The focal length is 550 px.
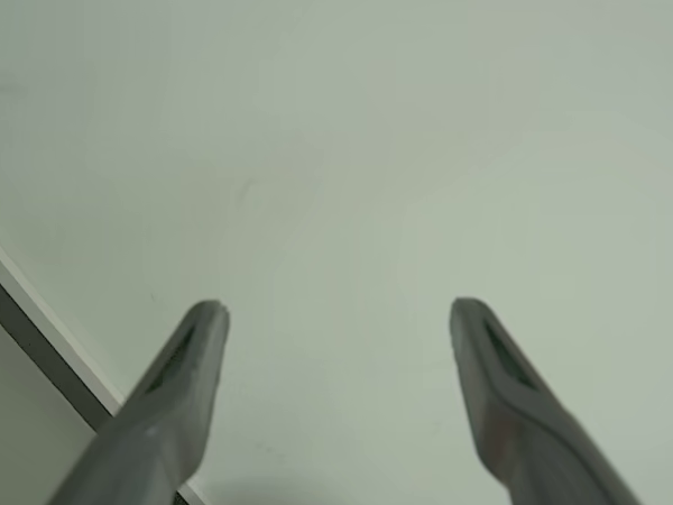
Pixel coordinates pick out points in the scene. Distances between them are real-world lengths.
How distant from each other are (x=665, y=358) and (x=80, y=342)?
763mm

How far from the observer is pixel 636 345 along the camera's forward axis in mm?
701

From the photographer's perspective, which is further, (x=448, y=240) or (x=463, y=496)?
(x=463, y=496)

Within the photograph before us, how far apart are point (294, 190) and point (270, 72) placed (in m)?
0.126

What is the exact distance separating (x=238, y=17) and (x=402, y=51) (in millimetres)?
164

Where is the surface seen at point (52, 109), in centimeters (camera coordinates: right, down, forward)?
(-29.9, -15.1, 57.0)

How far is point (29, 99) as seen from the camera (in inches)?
22.28

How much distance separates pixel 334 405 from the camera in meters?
0.739

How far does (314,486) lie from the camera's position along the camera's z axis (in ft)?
2.641

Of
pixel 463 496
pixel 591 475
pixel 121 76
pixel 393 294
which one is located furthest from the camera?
pixel 463 496

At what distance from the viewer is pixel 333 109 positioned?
0.574 metres

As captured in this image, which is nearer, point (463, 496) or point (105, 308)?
point (105, 308)

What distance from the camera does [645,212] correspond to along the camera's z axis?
0.624 metres

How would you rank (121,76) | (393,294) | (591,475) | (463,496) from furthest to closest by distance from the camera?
(463,496), (393,294), (121,76), (591,475)

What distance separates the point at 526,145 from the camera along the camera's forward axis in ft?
1.940

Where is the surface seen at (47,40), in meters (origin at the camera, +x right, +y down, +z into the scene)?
(-0.289, -0.212, 0.542)

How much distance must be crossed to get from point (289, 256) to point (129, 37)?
284 millimetres

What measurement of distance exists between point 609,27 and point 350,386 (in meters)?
0.505

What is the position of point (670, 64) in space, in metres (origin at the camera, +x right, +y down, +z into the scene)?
(0.338, -0.190, 0.558)

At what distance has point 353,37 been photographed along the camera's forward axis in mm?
545

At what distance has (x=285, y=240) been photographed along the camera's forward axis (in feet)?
2.083

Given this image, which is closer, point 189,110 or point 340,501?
point 189,110

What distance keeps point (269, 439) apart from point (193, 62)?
50.7 cm
